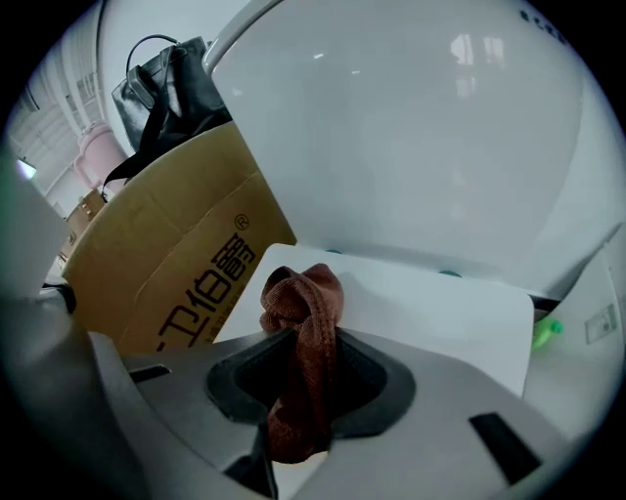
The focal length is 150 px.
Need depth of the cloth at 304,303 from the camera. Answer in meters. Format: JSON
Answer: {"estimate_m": 0.106}
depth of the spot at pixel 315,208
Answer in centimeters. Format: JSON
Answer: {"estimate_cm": 18.9}
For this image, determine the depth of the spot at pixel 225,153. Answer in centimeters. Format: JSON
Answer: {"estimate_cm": 22.2}
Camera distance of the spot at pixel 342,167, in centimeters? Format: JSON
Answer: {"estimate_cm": 12.7}
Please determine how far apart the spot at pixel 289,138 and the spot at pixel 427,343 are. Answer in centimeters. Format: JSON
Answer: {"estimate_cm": 23.1}
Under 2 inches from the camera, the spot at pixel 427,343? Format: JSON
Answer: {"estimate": false}
